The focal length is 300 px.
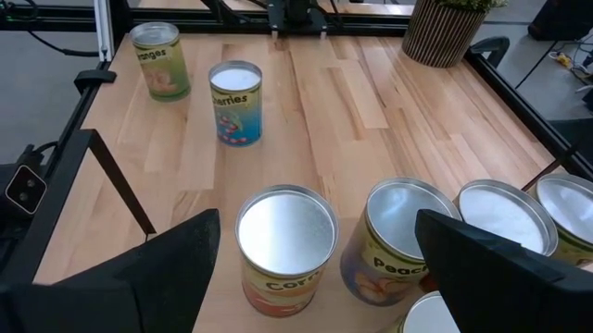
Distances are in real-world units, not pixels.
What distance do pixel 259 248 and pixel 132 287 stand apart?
0.14m

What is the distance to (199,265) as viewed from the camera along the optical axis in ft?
0.28

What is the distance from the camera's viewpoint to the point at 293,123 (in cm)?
47.6

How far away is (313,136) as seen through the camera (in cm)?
46.0

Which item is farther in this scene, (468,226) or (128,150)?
(128,150)

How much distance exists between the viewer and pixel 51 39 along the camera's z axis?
62.4cm

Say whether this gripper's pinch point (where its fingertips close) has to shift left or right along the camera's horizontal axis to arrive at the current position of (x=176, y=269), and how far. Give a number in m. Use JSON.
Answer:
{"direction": "left", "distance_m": 0.040}

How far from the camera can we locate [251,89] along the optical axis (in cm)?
36.8

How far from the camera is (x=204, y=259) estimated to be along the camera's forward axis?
9.0cm

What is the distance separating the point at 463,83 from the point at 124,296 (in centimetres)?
67.8

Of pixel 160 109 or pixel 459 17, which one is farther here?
pixel 459 17

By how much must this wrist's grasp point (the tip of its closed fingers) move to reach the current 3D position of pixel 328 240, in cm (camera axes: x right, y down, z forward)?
(1.2, 2.9, 8.8)

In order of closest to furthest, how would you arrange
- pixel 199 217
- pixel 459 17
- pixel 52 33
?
1. pixel 199 217
2. pixel 459 17
3. pixel 52 33

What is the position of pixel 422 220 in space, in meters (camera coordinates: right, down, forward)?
(0.044, 0.018, 0.103)

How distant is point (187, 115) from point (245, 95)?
0.479ft

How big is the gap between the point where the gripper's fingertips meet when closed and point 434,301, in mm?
115

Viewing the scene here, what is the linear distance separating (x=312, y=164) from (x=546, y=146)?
391 millimetres

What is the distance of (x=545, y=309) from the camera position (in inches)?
2.32

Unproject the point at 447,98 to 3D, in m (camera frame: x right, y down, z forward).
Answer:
(0.281, -0.130, 0.553)

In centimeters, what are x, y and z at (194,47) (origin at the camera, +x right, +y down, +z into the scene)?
(-20.1, -24.2, 59.7)

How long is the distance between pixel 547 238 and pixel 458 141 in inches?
11.63

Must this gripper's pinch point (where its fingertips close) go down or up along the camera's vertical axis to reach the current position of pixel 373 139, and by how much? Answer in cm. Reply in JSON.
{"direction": "up", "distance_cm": 6.4}

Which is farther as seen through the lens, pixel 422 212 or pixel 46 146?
pixel 46 146

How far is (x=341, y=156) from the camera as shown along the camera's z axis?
43.8cm

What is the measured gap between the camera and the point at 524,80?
230.1cm

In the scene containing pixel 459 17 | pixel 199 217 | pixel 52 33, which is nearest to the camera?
pixel 199 217

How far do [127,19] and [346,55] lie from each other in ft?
1.48
